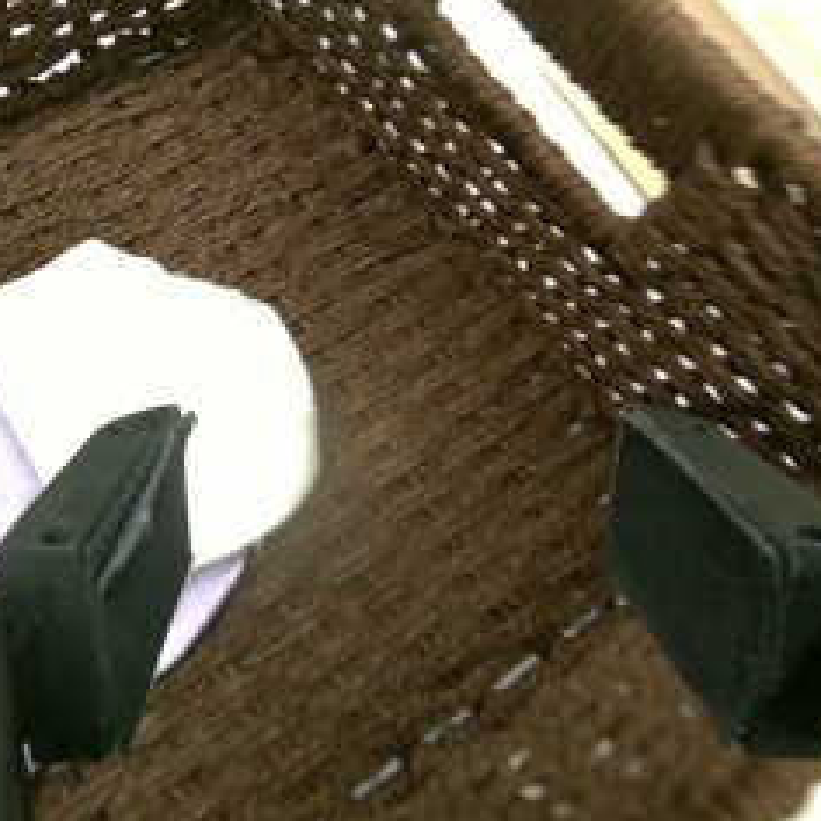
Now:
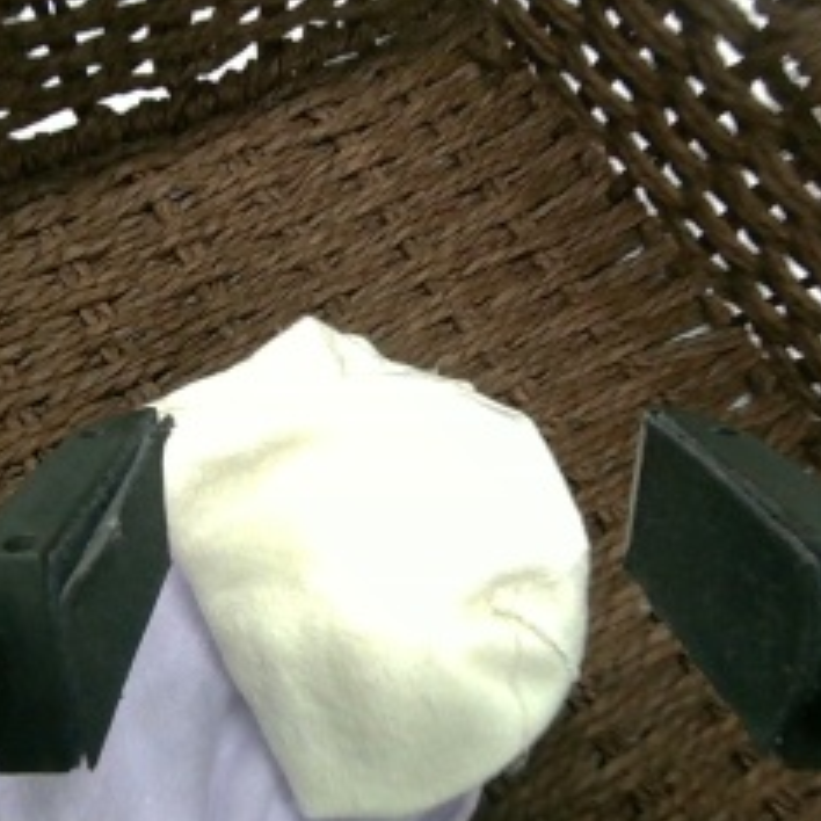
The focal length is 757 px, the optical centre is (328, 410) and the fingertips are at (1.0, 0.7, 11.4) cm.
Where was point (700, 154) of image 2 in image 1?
[401, 109]
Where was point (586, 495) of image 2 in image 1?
[332, 368]
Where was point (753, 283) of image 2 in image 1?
[455, 205]
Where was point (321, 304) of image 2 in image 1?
[130, 241]
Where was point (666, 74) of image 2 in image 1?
[365, 52]
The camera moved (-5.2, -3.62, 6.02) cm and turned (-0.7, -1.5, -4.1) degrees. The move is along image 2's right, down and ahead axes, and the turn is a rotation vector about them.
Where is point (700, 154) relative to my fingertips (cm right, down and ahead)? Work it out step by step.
In image 1: (401, 109)
Lens distortion: small
Without the rotation = (401, 109) rotated by (0.7, 1.5, 4.1) degrees = (443, 104)
Parallax in x = 443 − 700 = -257 px
Pixels from centre = 443 − 328 = 115 px
Depth = (focal length × move right − pixels from centre × move ahead) ÷ parallax = (757 × (-5.2) − 115 × 6.02) ÷ (-257) = (-3936.4 − 692.3) ÷ (-257) = -4628.7 ÷ (-257) = 18.0 cm
Right of the camera = (x − centre x) × depth ÷ focal length = (700 − 328) × 18.0 ÷ 757 = 8.8 cm
Down from the camera = (y − centre y) × depth ÷ focal length = (154 − 410) × 18.0 ÷ 757 = -6.1 cm
From the fingertips = (right, down, depth) − fingertips = (8.8, -6.1, 18.0) − (1.0, 0.7, 11.4) = (7.8, -6.8, 6.6) cm
Between the fingers? no
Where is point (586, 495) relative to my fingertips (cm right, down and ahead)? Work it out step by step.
In image 1: (332, 368)
Lens distortion: small
Without the rotation = (332, 368) rotated by (0.7, 1.5, 4.1) degrees = (355, 360)
Parallax in x = 355 − 586 = -231 px
Pixels from centre = 355 − 328 = 27 px
Depth = (focal length × move right − pixels from centre × move ahead) ÷ parallax = (757 × (-5.2) − 27 × 6.02) ÷ (-231) = (-3936.4 − 162.54) ÷ (-231) = -4098.94 ÷ (-231) = 17.7 cm
Right of the camera = (x − centre x) × depth ÷ focal length = (586 − 328) × 17.7 ÷ 757 = 6.0 cm
Down from the camera = (y − centre y) × depth ÷ focal length = (495 − 410) × 17.7 ÷ 757 = 2.0 cm
From the fingertips = (right, down, depth) − fingertips = (6.0, 2.0, 17.7) − (1.0, 0.7, 11.4) = (5.0, 1.3, 6.3) cm
Between the fingers? no
